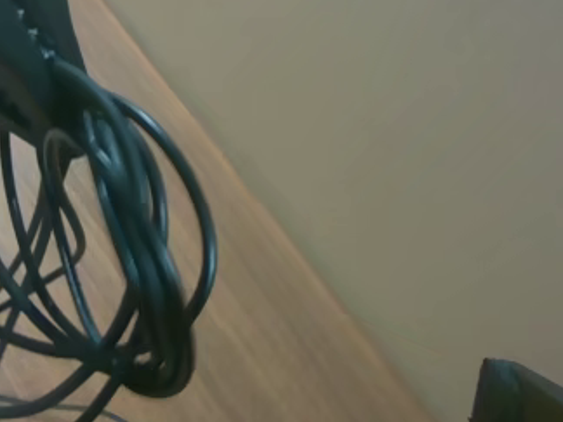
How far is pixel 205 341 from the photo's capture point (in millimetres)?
518

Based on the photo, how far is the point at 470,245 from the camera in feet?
1.988

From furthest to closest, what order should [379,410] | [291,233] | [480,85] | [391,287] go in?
[291,233] > [391,287] > [379,410] > [480,85]

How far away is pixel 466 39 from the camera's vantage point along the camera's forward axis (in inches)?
21.80

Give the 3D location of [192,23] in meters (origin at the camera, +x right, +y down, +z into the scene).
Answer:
(-0.116, -0.242, 0.707)

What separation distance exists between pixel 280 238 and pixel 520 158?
0.896 ft

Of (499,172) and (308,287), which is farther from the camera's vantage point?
(308,287)

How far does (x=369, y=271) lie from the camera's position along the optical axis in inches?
26.39

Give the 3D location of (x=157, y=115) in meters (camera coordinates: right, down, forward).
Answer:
(-0.154, -0.118, 0.679)

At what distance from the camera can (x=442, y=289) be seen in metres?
0.631

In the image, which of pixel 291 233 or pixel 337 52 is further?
pixel 291 233

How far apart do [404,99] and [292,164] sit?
6.08 inches

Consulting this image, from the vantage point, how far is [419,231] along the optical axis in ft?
2.062

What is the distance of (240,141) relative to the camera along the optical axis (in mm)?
715

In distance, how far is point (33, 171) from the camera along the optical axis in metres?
0.510

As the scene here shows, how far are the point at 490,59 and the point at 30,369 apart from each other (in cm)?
48.2

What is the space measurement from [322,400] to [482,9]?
1.322 ft

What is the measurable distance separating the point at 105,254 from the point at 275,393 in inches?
8.03

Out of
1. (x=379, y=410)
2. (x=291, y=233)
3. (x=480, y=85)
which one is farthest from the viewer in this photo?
(x=291, y=233)

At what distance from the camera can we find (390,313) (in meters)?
0.669

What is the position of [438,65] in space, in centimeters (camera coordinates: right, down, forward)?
(15.4, -14.6, 57.3)

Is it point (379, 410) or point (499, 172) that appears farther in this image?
point (379, 410)

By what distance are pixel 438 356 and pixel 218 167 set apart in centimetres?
33.2
